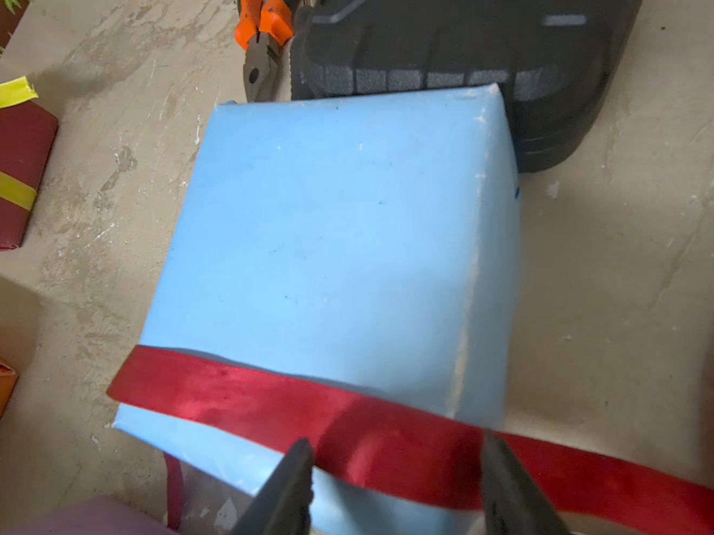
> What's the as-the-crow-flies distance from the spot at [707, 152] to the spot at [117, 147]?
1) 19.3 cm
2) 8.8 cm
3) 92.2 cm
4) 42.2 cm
4
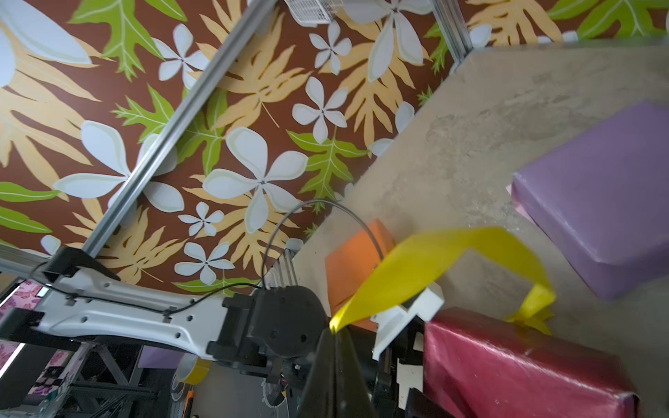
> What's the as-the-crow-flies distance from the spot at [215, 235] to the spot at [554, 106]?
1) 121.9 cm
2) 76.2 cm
2
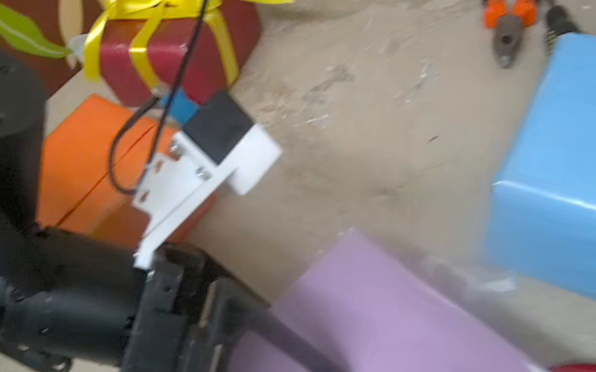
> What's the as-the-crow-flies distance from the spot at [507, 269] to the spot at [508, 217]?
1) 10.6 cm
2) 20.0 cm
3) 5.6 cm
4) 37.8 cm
3
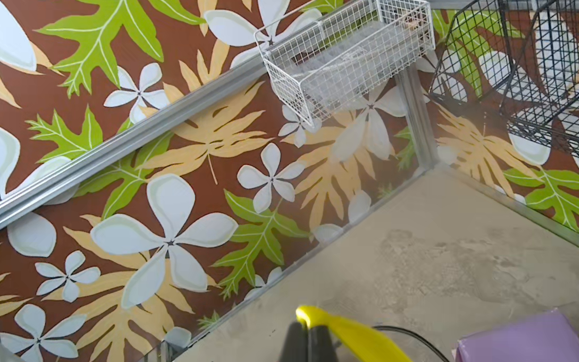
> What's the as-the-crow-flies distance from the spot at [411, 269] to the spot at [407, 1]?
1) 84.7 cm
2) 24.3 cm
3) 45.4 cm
3
